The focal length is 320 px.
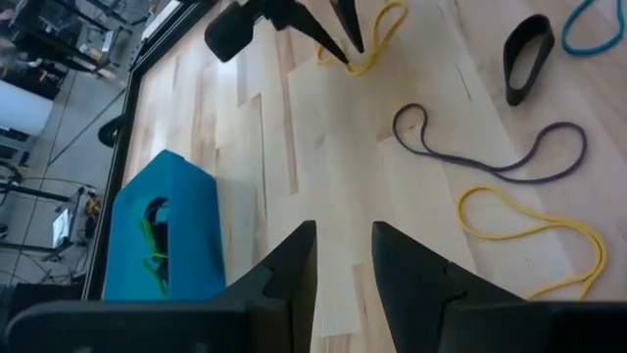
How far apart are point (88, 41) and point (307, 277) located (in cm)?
497.3

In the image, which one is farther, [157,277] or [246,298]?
[157,277]

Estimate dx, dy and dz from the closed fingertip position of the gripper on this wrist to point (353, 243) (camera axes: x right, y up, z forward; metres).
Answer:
(0.019, -0.032, 0.144)

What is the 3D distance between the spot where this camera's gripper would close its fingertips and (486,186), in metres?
0.141

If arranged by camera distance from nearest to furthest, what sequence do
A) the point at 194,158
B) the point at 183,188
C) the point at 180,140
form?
the point at 183,188
the point at 194,158
the point at 180,140

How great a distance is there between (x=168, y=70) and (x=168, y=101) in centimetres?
9.2

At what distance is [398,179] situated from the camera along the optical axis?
0.247 meters

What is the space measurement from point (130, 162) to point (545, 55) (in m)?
0.628

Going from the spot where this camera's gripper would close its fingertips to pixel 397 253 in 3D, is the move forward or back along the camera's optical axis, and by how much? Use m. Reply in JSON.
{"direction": "back", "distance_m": 0.028}

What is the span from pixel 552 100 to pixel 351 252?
0.171m

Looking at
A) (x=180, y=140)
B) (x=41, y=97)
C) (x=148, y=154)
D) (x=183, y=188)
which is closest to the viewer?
(x=183, y=188)

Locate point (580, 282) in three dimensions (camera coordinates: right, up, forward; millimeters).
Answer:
(139, -54, 165)

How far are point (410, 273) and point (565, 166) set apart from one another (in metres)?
0.169

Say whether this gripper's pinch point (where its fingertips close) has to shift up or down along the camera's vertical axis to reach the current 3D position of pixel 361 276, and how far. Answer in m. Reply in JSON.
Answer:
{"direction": "down", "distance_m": 0.054}

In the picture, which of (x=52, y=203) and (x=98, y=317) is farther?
(x=52, y=203)

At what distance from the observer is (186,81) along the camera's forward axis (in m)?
0.550

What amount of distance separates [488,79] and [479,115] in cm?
2.8

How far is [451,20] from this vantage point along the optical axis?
0.862 ft

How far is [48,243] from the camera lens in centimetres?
302.0

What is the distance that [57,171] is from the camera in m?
3.922

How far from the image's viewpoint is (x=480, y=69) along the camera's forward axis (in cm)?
23.4

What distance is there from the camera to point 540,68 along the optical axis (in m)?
0.201

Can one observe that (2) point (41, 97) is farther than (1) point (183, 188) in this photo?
Yes

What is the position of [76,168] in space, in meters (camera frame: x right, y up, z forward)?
(-2.715, 0.132, 3.564)

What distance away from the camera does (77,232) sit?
2877mm

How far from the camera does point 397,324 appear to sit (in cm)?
8.3

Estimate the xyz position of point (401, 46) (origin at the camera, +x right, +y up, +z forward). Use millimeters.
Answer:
(77, 121, 287)
